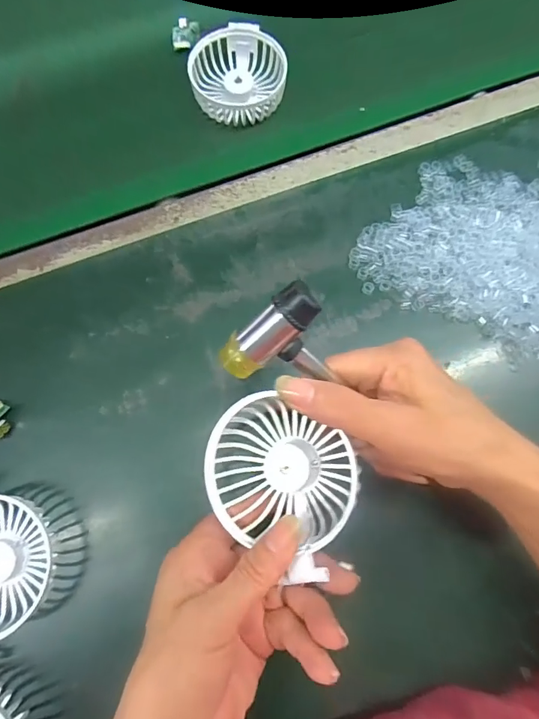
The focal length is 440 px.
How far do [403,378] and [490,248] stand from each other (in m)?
0.196

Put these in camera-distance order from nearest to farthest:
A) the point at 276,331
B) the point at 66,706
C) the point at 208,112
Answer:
the point at 276,331
the point at 66,706
the point at 208,112

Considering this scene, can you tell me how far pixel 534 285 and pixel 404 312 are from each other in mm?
103

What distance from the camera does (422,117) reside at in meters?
0.417

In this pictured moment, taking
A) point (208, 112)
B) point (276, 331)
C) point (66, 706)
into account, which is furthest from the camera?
point (208, 112)

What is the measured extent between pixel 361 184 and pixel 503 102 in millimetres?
167

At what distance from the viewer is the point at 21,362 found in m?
0.348

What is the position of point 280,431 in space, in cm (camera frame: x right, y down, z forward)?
(0.7, 4.5, 27.5)

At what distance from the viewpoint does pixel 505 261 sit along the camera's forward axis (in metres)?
0.355

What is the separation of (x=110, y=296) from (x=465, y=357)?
0.996ft

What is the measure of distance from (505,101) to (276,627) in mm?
481

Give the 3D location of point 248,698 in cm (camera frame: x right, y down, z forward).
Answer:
(-1.1, 17.8, 23.0)

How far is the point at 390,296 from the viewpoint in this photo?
366mm

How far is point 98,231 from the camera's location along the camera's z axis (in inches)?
15.01

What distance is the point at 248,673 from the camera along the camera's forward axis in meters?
0.232

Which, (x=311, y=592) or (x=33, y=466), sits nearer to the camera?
(x=311, y=592)

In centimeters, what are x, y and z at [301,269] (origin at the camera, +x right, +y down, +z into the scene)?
(2.7, -7.6, 37.3)

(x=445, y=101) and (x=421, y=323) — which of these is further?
(x=445, y=101)

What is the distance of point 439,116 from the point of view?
415 mm

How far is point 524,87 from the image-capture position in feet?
1.389

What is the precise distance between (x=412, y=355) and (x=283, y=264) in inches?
6.76

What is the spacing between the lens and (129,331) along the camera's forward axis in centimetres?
35.2

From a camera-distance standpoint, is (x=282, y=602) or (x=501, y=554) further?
(x=501, y=554)
